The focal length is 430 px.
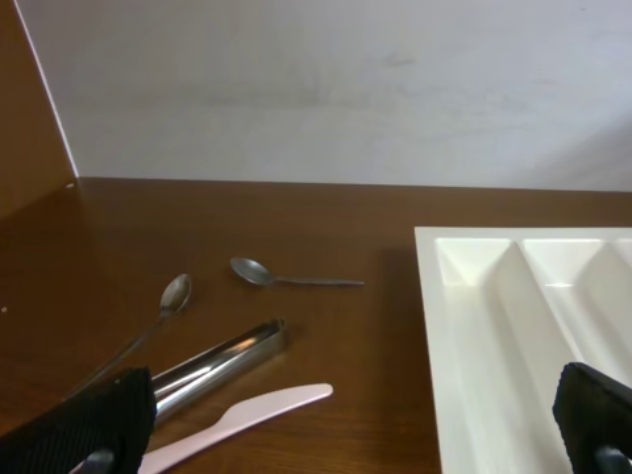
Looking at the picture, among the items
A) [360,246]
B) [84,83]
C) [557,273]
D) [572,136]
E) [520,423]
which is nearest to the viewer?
[520,423]

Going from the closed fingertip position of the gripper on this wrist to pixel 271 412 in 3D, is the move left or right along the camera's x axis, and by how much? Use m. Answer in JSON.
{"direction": "left", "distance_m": 0.038}

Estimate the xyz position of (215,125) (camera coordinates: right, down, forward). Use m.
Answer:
(-0.144, -0.161, 0.637)

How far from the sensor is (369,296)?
39.9cm

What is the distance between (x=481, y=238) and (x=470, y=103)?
246 mm

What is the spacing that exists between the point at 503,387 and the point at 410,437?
8.7 centimetres

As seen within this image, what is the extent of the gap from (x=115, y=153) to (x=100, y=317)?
373 mm

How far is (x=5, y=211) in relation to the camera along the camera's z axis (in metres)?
0.627

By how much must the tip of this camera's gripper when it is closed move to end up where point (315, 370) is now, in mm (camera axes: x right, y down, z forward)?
(-8, 68, 232)

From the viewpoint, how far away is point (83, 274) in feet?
1.561

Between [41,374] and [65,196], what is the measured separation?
0.395m

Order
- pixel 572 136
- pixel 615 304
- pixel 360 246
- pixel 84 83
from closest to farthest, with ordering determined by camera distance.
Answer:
pixel 615 304, pixel 360 246, pixel 572 136, pixel 84 83

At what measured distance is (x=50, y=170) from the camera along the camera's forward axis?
0.688m

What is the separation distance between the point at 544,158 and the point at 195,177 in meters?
0.512

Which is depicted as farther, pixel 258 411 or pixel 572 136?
pixel 572 136

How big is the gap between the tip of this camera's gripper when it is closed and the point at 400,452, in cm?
19.8

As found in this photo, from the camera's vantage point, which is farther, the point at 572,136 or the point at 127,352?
the point at 572,136

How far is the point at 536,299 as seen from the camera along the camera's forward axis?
1.056 ft

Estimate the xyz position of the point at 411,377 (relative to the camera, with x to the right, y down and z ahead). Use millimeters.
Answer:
(71, 104, 310)

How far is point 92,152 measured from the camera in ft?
2.318

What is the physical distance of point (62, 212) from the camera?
0.622 meters

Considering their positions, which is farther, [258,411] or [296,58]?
[296,58]

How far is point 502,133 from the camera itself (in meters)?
0.547

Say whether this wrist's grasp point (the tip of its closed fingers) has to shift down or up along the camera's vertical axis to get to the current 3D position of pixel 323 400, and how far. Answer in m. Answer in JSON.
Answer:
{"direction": "down", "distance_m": 0.082}

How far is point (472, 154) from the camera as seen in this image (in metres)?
0.569

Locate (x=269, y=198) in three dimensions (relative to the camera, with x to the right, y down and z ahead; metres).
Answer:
(-0.064, -0.055, 0.614)

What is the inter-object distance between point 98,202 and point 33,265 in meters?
0.164
